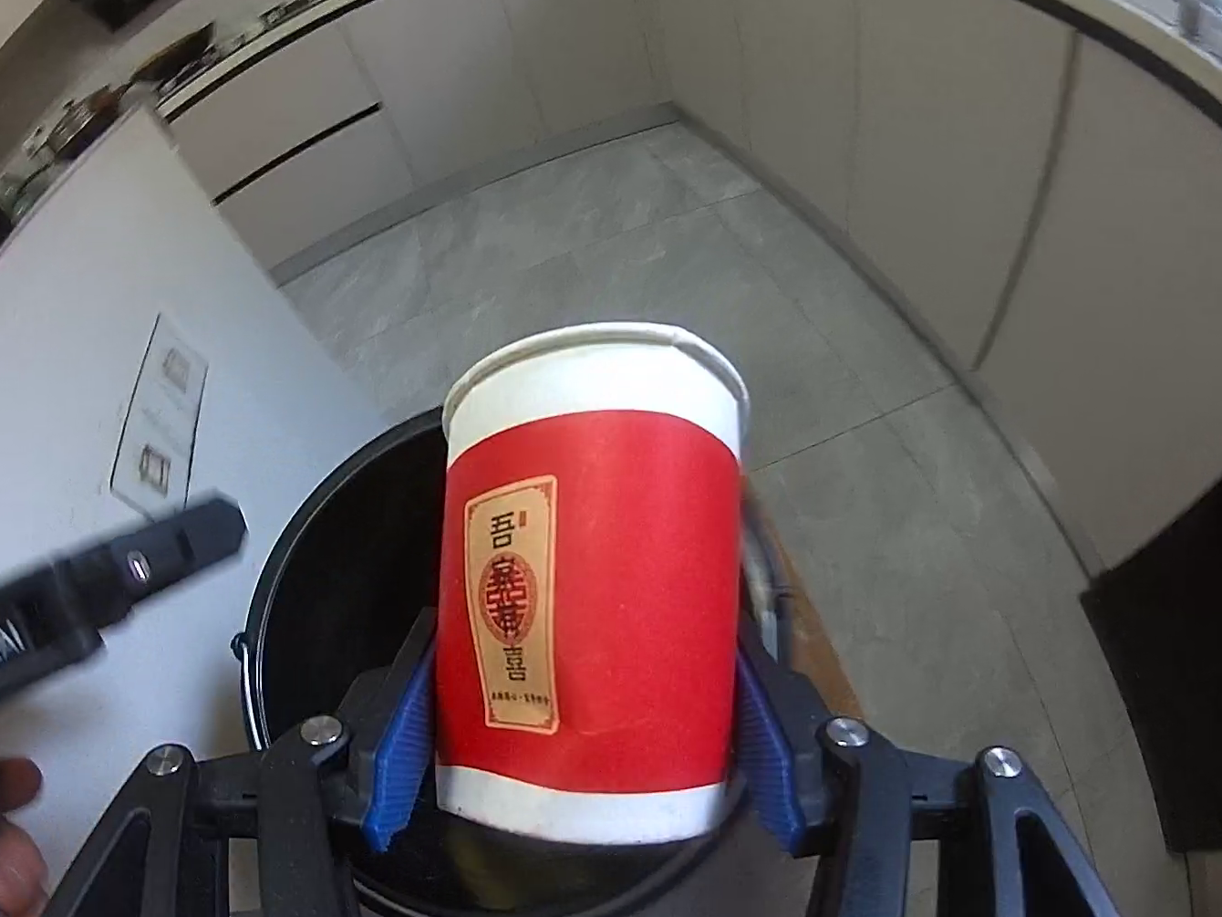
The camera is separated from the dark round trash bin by 280 millimeters.
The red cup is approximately 50 millimeters in width.
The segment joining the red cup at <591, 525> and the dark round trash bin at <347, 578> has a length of 241 millimeters.
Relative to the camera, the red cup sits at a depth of 80 millimeters.
